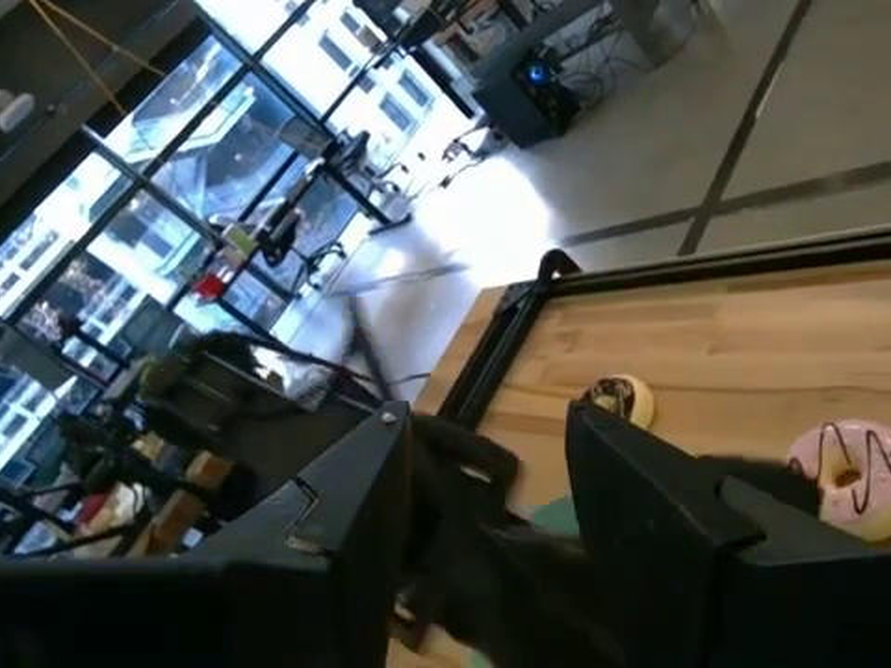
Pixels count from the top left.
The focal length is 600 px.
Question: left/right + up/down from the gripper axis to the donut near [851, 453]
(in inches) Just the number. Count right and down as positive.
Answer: +10.2, +6.3

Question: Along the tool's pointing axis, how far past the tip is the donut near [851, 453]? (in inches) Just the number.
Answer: 9.7

